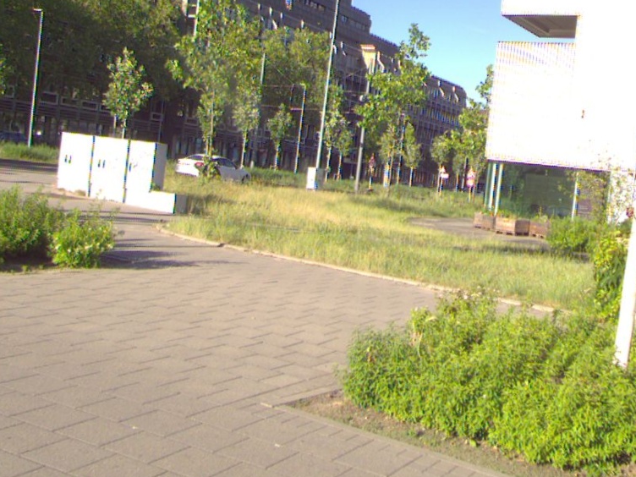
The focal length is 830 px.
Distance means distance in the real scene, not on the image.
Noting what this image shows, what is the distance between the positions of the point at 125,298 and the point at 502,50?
98.9 feet

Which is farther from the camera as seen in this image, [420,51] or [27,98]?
[27,98]

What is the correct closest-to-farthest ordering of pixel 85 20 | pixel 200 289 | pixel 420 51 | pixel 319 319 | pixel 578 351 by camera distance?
pixel 578 351 → pixel 319 319 → pixel 200 289 → pixel 420 51 → pixel 85 20

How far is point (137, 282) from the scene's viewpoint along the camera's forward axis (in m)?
8.51

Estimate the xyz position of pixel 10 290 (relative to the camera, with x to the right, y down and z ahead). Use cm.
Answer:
(-262, 42, 758)

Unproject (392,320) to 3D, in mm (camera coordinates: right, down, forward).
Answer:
(706, 724, 7759)

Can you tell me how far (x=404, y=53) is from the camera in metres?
37.3

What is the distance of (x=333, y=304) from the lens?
8.16m

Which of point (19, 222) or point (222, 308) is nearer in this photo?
point (222, 308)

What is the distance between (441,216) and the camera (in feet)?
117

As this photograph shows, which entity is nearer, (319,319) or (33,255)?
(319,319)

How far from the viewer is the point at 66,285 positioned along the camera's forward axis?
26.5ft

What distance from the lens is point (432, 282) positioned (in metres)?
10.3

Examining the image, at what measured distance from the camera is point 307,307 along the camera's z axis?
8.09 metres

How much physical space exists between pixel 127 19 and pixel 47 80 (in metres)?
9.46

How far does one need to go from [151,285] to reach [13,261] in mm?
1582

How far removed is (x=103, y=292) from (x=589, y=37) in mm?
29134

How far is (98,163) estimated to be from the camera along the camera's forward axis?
20281 millimetres

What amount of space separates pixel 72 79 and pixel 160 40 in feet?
35.2

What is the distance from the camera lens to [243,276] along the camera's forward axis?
9.50 meters

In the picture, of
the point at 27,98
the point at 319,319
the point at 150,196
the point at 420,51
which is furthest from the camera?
the point at 27,98

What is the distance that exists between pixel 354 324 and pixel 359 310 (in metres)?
0.63

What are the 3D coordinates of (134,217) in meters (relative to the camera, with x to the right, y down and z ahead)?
(-3.43, -0.40, 16.29)
